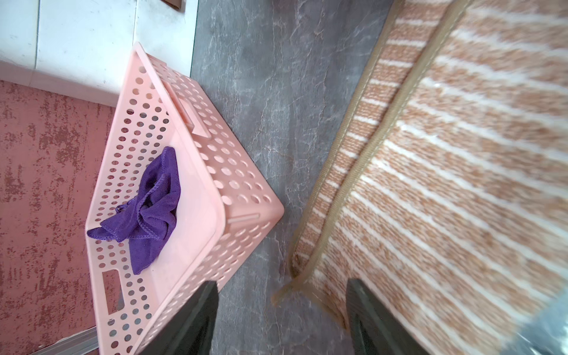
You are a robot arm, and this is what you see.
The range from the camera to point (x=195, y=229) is 29 cm.
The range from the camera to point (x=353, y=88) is 16 cm.
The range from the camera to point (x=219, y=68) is 27 cm.
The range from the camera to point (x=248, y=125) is 23 cm.
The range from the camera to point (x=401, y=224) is 14 cm.
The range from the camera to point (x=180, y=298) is 18 cm.
